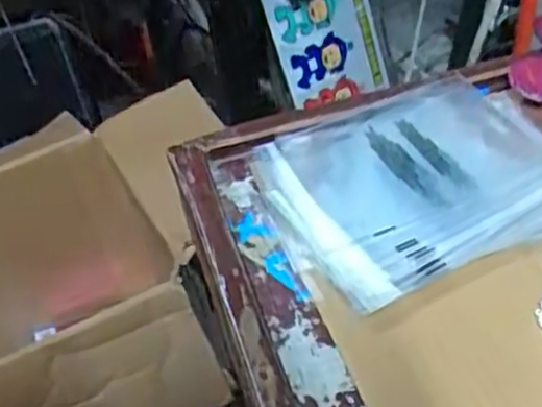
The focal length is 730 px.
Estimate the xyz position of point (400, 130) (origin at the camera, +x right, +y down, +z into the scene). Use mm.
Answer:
(98, -54, 545)

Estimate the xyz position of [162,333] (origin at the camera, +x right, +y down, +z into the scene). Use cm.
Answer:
(-10.1, 12.1, 68.1)

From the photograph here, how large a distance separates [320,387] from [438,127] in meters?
0.234

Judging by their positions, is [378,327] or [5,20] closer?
[378,327]

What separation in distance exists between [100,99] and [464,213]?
0.737m

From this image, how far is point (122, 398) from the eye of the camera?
66.7cm

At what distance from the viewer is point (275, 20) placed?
3.939 ft

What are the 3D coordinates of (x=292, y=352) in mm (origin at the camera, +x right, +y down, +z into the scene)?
(13, 88, 433)

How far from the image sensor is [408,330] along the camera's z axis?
427 mm

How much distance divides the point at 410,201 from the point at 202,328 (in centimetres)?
27.7

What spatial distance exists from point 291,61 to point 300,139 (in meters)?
0.681

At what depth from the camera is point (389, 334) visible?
1.397 ft

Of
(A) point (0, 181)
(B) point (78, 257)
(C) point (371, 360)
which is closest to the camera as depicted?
(C) point (371, 360)

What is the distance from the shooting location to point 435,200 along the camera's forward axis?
0.492 meters

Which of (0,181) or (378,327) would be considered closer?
(378,327)

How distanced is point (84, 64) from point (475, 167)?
2.173 feet

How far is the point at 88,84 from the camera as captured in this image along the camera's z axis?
41.45 inches

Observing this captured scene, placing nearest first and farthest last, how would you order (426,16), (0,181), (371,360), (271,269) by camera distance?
(371,360) → (271,269) → (0,181) → (426,16)

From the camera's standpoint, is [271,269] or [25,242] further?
[25,242]

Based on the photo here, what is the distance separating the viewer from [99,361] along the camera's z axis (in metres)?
0.664

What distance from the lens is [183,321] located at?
688 millimetres

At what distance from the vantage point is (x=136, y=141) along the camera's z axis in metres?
0.866

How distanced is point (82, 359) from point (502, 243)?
389 millimetres
